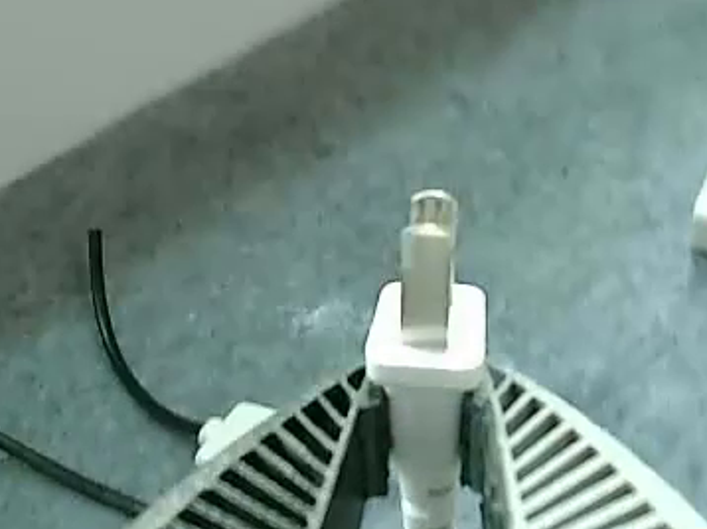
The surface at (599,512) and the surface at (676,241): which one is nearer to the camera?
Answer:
surface at (599,512)
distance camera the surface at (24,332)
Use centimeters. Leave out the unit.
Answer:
39.8
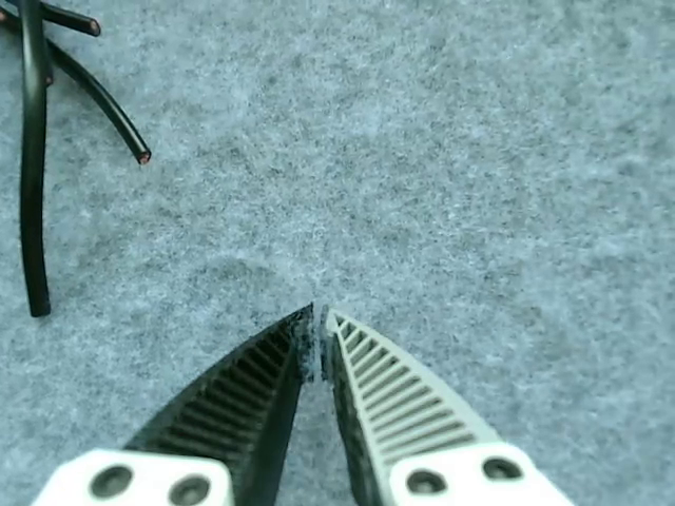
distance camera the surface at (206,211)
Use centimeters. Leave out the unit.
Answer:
14.0
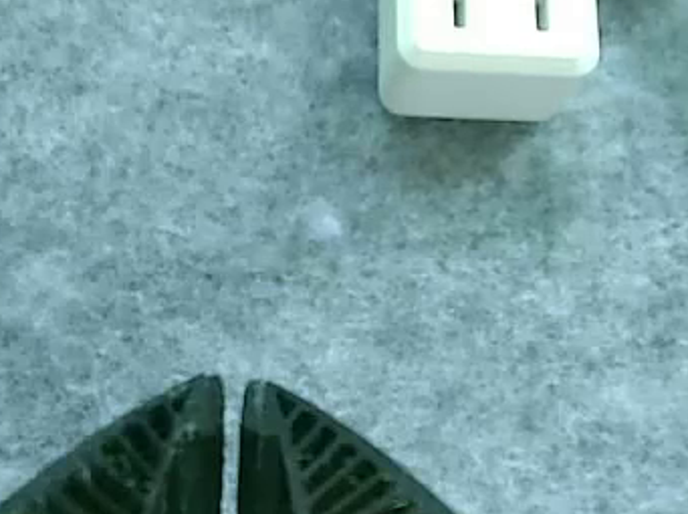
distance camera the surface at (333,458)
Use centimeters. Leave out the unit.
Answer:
11.1
